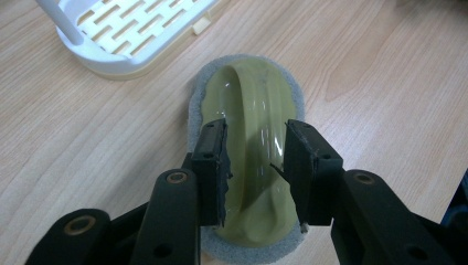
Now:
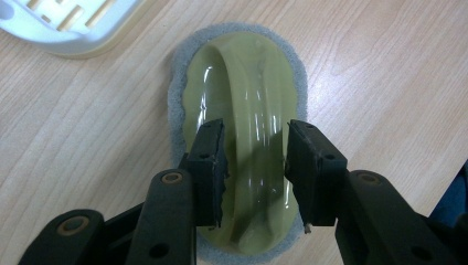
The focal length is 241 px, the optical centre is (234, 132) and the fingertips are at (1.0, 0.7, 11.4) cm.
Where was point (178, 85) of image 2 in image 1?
[198, 97]
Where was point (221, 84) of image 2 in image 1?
[234, 99]
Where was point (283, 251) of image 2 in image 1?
[288, 252]
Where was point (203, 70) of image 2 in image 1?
[219, 86]
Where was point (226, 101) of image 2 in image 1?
[238, 112]
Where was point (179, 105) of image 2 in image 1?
[198, 113]
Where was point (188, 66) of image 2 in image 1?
[207, 84]
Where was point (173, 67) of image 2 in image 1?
[195, 85]
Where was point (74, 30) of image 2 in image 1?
[123, 54]
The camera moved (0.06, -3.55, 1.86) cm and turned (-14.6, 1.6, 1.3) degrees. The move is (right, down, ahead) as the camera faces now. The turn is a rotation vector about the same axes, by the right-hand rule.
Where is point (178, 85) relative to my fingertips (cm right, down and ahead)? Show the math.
Same point in image 1: (198, 97)
Lens distortion: small
Without the rotation = (198, 97) rotated by (14.6, -1.6, -1.3) degrees = (187, 31)
Parallax in y = 31 - 85 = -54 px
Pixels from centre = 31 - 132 = -101 px
Depth = (focal length * move down - pixels from centre * move ahead) / parallax = (241 * (-3.55) - (-101) * 1.86) / (-54) = (-855.55 - (-187.86)) / (-54) = -667.69 / (-54) = 12.4 cm
Right of the camera = (x - centre x) * depth / focal length = (178 - 234) * 12.4 / 241 = -2.9 cm
Down from the camera = (y - centre y) * depth / focal length = (85 - 132) * 12.4 / 241 = -2.4 cm
From the fingertips = (right, down, depth) - fingertips = (-2.9, -2.4, 12.4) - (1.0, 0.7, 11.4) = (-3.9, -3.1, 1.0) cm
Between the fingers? no
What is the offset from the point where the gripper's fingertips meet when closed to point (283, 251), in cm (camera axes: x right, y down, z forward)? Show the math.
Same point in image 1: (288, 252)
Lens distortion: small
Without the rotation = (288, 252) rotated by (14.6, -1.6, -1.3) degrees = (279, 181)
Parallax in y = 181 - 251 = -70 px
Pixels from centre = 181 - 132 = 49 px
Depth = (focal length * move down - pixels from centre * move ahead) / parallax = (241 * (-3.55) - 49 * 1.86) / (-70) = (-855.55 - 91.14) / (-70) = -946.69 / (-70) = 13.5 cm
Right of the camera = (x - centre x) * depth / focal length = (283 - 234) * 13.5 / 241 = 2.7 cm
Down from the camera = (y - centre y) * depth / focal length = (251 - 132) * 13.5 / 241 = 6.7 cm
From the fingertips = (right, down, depth) - fingertips = (2.7, 6.7, 13.5) - (1.0, 0.7, 11.4) = (1.7, 6.0, 2.1) cm
Between the fingers? no
